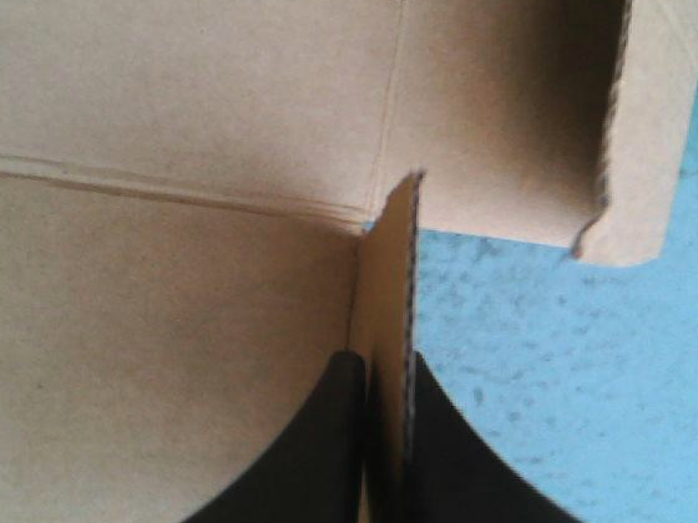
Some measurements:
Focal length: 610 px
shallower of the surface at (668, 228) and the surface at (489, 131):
the surface at (489, 131)
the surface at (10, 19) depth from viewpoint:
137 millimetres
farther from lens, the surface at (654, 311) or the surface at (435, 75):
the surface at (654, 311)
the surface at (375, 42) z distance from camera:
166 millimetres
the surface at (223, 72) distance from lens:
156 millimetres
